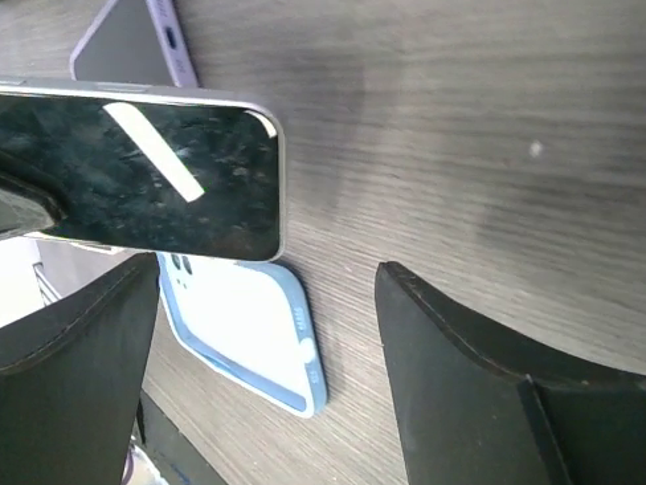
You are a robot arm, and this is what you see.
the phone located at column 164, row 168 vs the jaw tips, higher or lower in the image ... higher
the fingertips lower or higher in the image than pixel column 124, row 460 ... higher
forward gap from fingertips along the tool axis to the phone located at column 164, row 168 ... 4 cm
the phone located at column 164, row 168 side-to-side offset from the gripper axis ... left: 3 cm
